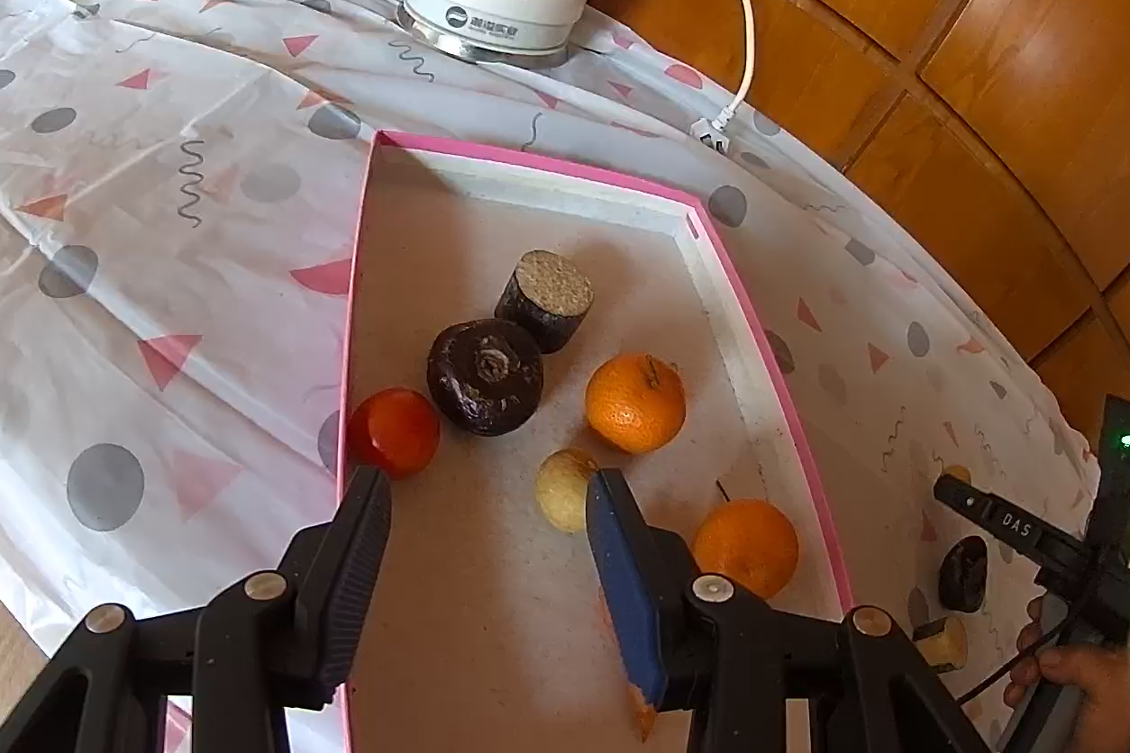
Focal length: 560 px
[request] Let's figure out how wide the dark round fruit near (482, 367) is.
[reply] 4.0 cm
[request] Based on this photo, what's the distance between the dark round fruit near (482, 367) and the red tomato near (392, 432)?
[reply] 4.2 cm
